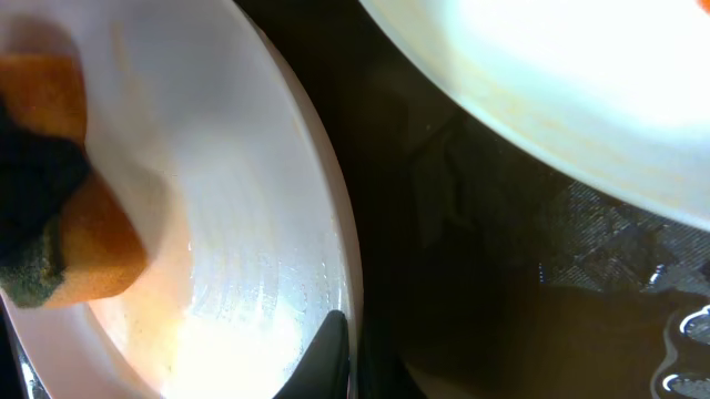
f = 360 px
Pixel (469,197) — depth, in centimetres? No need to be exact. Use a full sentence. In this image, the depth of pixel (469,197) is roughly 8 centimetres.
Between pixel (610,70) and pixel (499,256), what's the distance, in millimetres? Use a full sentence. The distance separating pixel (610,70) and pixel (499,256) is roughly 43 millimetres.
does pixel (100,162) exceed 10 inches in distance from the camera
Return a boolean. False
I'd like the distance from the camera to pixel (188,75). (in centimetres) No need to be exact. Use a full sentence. Looking through the camera, pixel (188,75) is about 11 centimetres away.
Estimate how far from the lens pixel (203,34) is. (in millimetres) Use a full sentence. Pixel (203,34) has a depth from the camera of 105 millimetres.
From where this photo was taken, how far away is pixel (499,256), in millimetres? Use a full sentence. Pixel (499,256) lies at roughly 83 millimetres from the camera.
